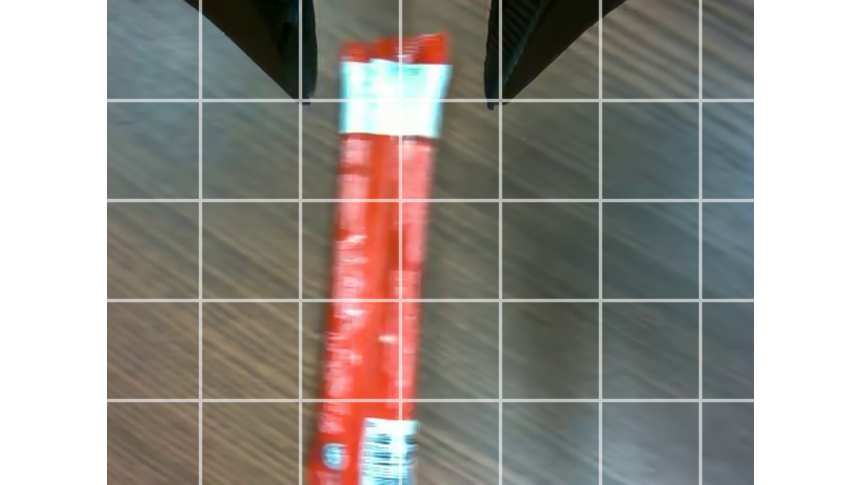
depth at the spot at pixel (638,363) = 13.9 centimetres
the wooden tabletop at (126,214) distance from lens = 13.8 centimetres
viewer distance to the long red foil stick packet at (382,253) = 13.5 centimetres
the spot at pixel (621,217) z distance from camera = 14.2 centimetres
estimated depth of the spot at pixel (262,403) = 13.5 centimetres
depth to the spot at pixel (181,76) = 14.1 centimetres
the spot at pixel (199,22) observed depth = 14.3 centimetres
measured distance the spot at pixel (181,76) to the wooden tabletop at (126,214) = 5.0 centimetres
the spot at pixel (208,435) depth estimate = 13.4 centimetres
